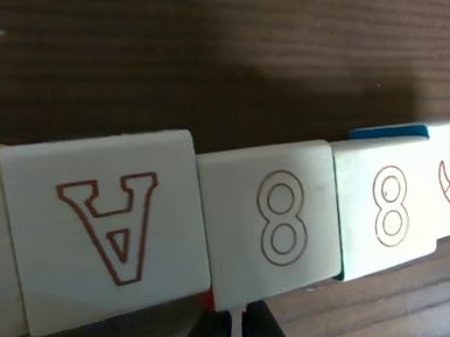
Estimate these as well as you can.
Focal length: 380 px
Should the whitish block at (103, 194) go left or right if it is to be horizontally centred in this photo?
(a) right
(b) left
a
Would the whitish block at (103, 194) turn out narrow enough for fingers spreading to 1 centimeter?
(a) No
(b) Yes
a
